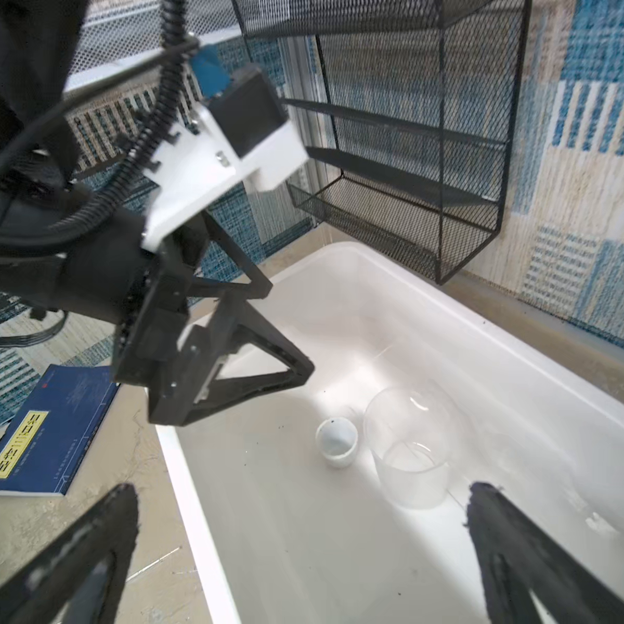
The forward distance from the fingertips along the tool axis to the white bin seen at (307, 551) is 13.8cm.
The end effector points straight at the white bin after shifting 0.6cm right and 25.4cm down.
